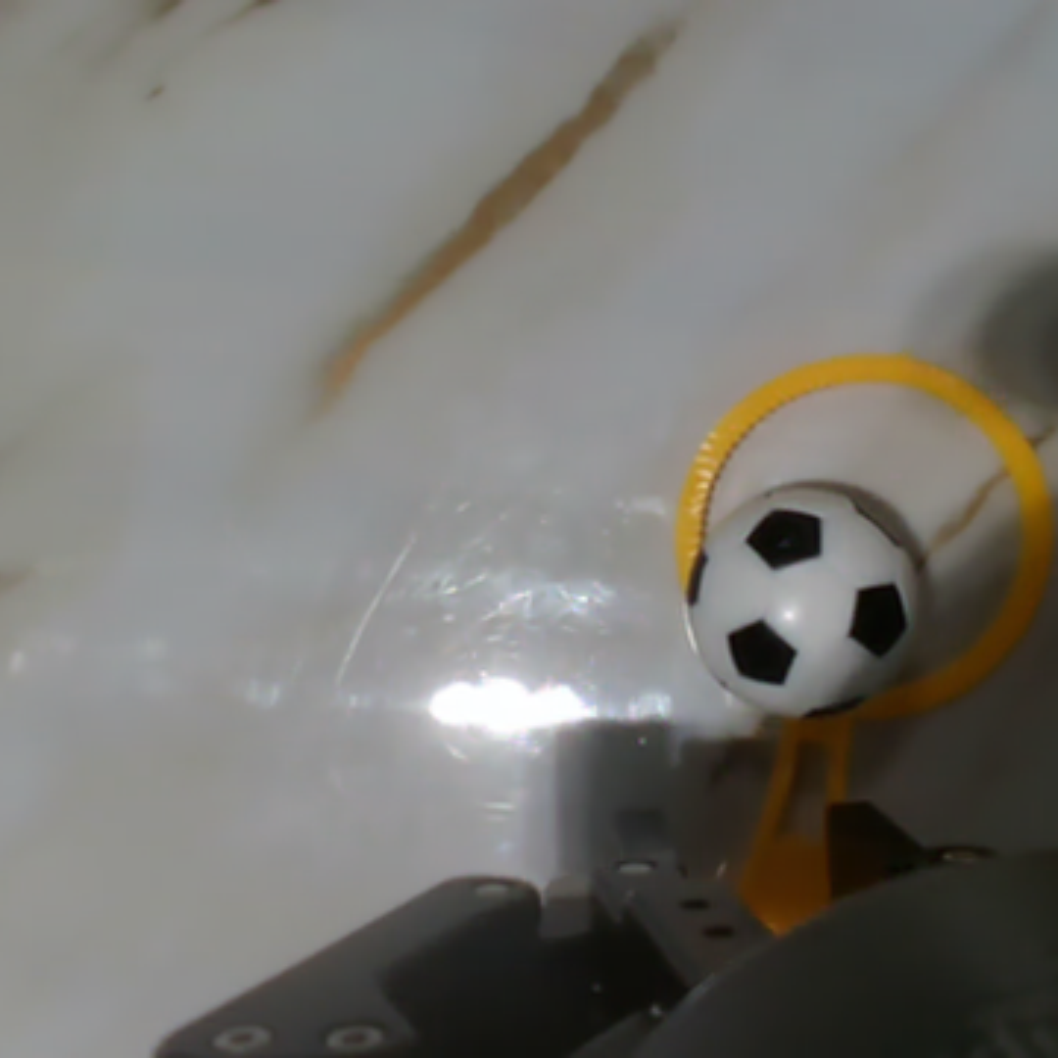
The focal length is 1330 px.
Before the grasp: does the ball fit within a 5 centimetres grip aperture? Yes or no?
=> Yes
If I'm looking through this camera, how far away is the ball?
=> Approximately 19.3 centimetres
